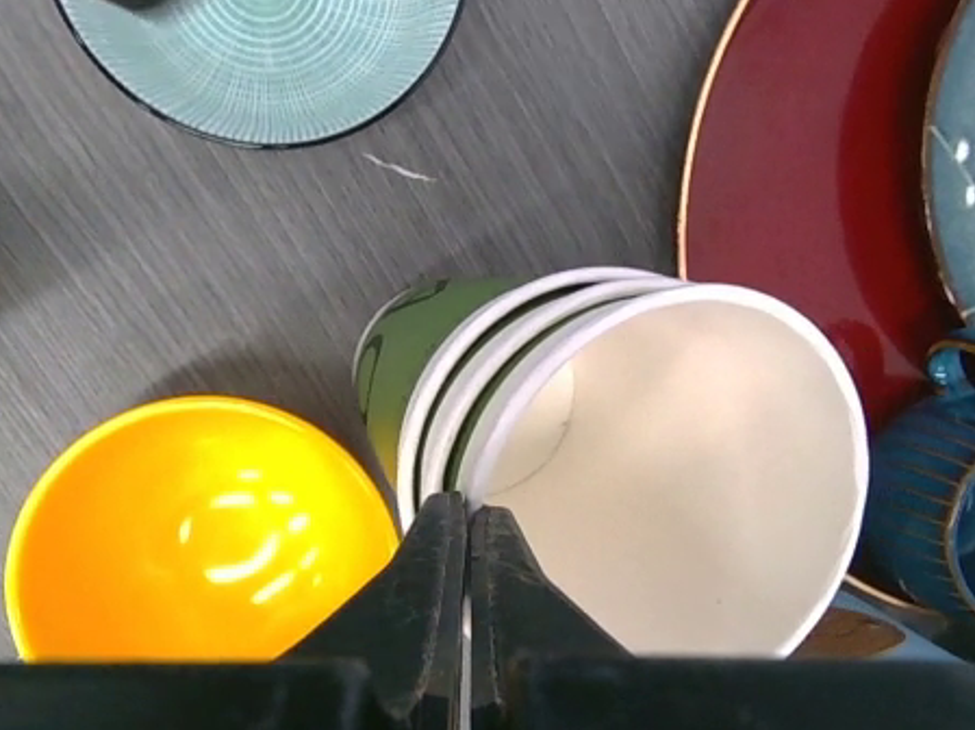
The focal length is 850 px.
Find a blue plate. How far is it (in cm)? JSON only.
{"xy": [322, 7], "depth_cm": 26.7}
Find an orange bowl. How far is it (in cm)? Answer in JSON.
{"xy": [207, 524], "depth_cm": 27.8}
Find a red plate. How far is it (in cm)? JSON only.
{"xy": [800, 181], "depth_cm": 31.3}
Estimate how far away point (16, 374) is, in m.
0.280
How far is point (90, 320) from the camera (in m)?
0.282
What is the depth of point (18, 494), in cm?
28.6
